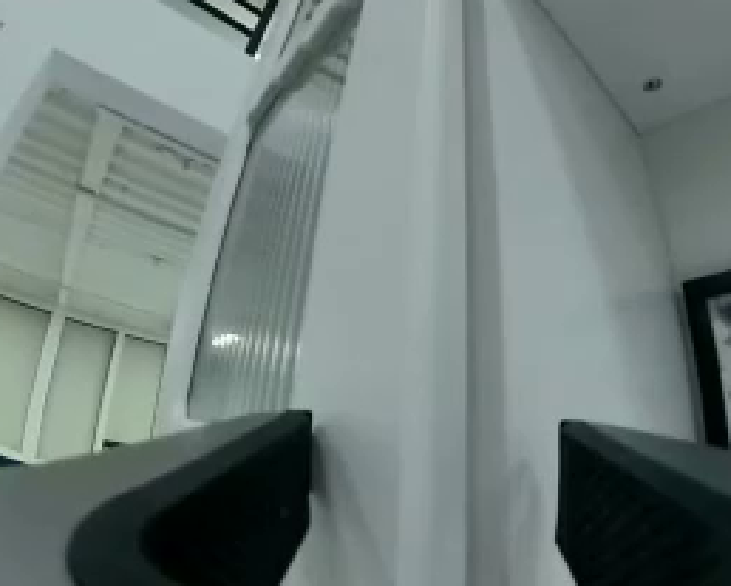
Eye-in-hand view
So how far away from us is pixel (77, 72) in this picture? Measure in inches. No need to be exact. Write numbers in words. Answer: fifty-one inches
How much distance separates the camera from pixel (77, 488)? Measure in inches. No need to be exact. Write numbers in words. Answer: two inches
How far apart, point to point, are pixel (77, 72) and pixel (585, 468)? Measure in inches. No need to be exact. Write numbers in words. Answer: seventy-two inches
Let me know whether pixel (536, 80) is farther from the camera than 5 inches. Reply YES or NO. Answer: YES
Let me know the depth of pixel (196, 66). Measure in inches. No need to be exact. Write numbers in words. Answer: sixty-one inches
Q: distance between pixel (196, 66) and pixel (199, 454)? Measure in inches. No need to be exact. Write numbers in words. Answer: seventy-three inches
